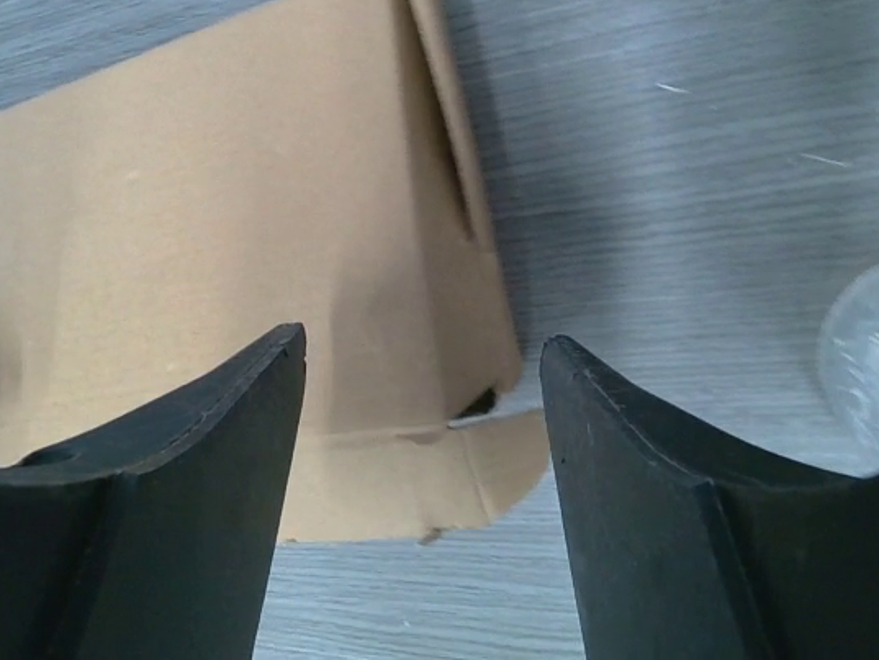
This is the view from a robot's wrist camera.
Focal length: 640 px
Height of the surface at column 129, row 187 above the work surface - 1.7 in
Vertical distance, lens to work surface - 8.3 in
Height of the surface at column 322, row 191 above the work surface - 2.0 in
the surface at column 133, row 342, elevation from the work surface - 2.2 in
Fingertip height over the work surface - 2.9 in
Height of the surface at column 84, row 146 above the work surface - 1.6 in
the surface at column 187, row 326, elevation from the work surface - 2.2 in
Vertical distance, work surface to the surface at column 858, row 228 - 0.0 in
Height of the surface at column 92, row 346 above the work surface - 2.2 in
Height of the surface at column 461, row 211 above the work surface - 1.3 in
